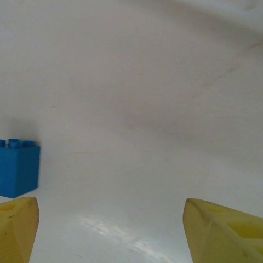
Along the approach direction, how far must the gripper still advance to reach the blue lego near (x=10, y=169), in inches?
2.5 in
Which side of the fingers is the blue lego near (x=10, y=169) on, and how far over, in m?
0.077 m left
